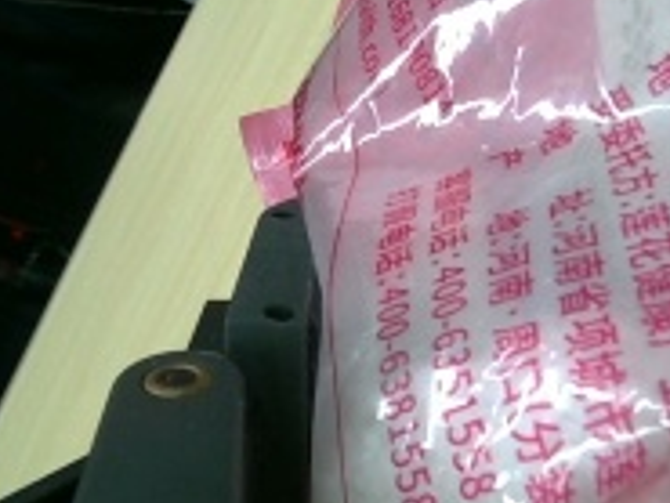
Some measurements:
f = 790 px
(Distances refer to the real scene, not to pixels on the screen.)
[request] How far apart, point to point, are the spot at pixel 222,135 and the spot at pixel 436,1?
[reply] 11.3 inches
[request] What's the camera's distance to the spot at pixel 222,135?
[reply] 14.9 inches
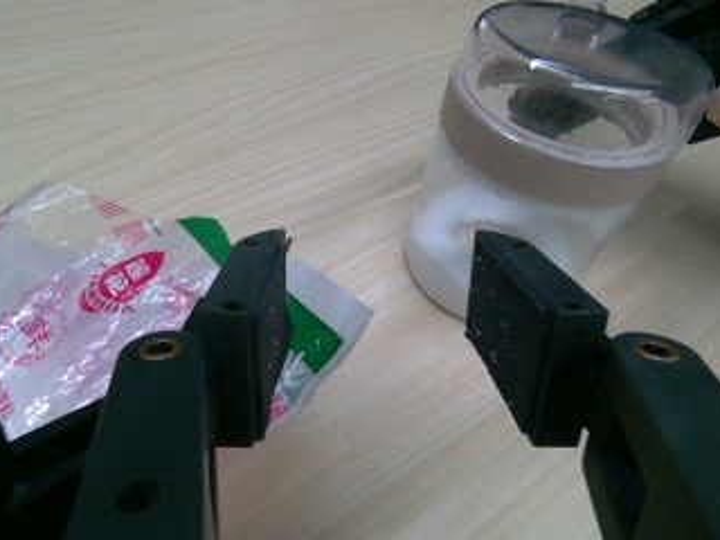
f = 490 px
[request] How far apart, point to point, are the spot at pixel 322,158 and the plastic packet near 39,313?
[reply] 6.7 inches
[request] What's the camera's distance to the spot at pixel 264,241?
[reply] 4.0 inches
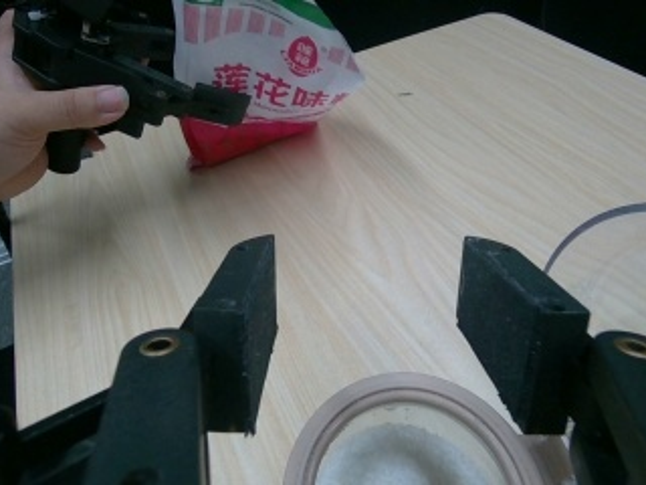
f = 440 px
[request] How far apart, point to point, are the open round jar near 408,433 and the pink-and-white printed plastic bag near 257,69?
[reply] 9.7 inches
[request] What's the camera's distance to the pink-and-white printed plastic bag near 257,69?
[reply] 11.8 inches
